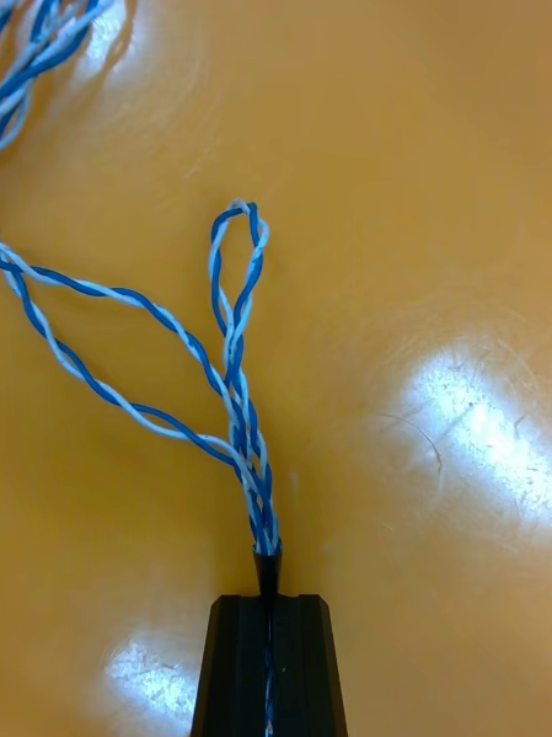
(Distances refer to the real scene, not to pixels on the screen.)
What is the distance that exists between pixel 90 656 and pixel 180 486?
45 mm

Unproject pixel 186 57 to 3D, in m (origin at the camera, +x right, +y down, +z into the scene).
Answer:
(-0.015, -0.052, 0.081)

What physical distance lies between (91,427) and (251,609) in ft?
0.157

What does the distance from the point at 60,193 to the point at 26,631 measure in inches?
3.54

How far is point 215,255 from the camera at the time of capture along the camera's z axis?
0.089m

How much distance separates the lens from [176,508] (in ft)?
0.323

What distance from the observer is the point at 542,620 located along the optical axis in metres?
0.115

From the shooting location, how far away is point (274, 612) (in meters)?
0.094

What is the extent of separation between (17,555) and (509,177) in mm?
122

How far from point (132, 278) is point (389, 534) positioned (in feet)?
0.246

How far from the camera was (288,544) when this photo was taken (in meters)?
0.103

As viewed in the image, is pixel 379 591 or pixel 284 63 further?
pixel 379 591

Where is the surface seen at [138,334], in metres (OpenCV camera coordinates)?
(-0.026, -0.006, 0.090)

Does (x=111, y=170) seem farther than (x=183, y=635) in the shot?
No

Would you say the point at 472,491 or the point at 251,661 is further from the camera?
the point at 472,491

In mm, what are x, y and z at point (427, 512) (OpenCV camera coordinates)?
(33, 31, 105)

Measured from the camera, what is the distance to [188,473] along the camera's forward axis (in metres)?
0.097

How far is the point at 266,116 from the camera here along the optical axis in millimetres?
85

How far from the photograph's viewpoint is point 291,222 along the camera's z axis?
0.293ft

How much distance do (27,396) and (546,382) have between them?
0.104 m

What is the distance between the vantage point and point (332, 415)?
98 mm
